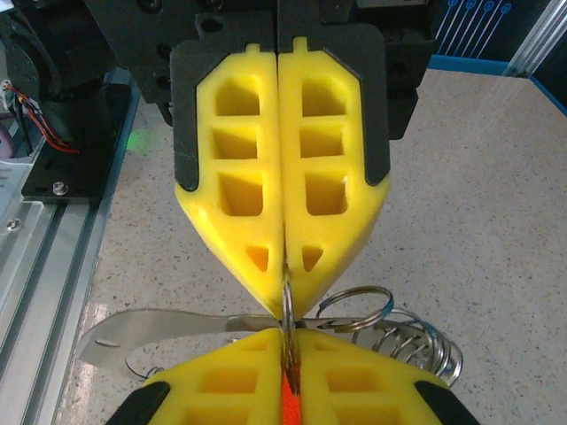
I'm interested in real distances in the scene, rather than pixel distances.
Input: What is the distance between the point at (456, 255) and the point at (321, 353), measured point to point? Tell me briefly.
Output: Around 0.345 metres, point to point.
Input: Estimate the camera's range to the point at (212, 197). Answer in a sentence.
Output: I'd say 0.082 metres.
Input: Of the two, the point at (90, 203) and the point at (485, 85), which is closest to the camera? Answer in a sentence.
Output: The point at (90, 203) is nearer.
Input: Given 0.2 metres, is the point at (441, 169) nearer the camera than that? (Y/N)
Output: N
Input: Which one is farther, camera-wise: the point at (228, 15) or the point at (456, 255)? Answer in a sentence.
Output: The point at (456, 255), it's more distant.
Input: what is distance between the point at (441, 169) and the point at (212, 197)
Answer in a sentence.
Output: The distance is about 0.442 metres.
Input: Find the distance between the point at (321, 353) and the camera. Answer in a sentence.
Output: Its depth is about 0.074 metres.
